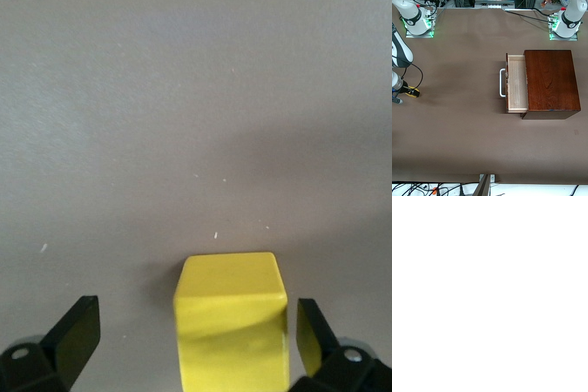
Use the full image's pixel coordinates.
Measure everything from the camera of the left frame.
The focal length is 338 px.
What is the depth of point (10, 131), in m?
0.181
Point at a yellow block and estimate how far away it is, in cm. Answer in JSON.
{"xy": [230, 322], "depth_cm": 14.4}
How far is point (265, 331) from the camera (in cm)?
14.4
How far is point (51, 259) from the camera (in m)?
0.194
